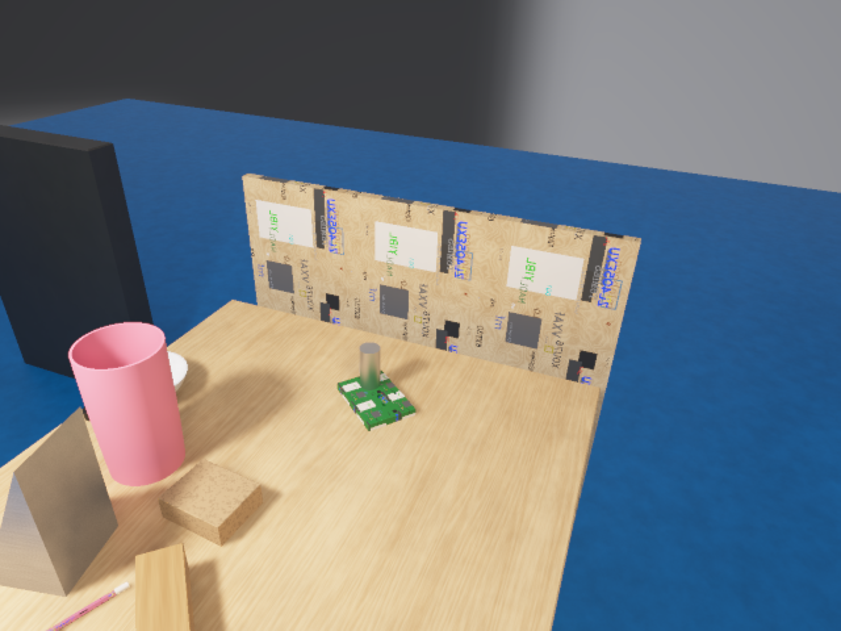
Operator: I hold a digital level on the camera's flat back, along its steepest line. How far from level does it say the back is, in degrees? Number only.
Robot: 59
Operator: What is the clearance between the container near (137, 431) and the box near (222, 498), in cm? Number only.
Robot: 4
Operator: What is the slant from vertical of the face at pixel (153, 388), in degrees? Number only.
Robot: 1
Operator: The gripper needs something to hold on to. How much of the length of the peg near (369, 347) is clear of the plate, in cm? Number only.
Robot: 7
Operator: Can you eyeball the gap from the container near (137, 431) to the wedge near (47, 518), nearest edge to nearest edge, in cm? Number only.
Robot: 6
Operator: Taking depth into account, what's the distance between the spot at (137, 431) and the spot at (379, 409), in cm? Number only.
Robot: 33
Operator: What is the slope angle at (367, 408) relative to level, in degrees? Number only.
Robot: 1
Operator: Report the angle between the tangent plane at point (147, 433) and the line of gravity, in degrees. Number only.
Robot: 2
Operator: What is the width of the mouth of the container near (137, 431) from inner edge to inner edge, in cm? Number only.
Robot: 10
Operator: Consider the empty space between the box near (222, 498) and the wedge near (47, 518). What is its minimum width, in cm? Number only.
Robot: 5
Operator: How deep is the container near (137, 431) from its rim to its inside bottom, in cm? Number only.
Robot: 18
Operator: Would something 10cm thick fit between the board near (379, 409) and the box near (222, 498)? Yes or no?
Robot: yes
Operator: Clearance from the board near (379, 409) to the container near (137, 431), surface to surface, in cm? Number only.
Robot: 24
